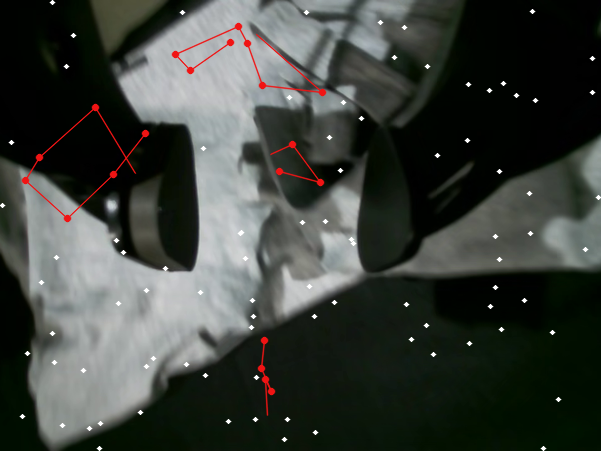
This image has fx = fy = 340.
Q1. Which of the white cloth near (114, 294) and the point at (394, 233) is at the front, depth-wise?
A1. Between the white cloth near (114, 294) and the point at (394, 233), the one closer to the camera is the point at (394, 233).

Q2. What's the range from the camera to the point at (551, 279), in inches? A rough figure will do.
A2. In this image, the depth of the point at (551, 279) is roughly 6 inches.

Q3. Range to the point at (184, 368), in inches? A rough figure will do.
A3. The range from the camera to the point at (184, 368) is 9 inches.

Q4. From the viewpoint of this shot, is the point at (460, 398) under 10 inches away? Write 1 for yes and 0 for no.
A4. 1

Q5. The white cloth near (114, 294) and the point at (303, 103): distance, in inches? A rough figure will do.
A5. As the crow flies, the white cloth near (114, 294) to the point at (303, 103) is 6 inches.

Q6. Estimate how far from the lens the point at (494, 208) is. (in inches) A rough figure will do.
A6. Along the camera's viewing axis, the point at (494, 208) is 6 inches out.

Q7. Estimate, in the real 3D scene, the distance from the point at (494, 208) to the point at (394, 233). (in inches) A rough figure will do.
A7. The Euclidean distance from the point at (494, 208) to the point at (394, 233) measures 4 inches.

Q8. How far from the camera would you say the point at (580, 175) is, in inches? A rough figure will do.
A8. The z-distance from the camera to the point at (580, 175) is 6 inches.

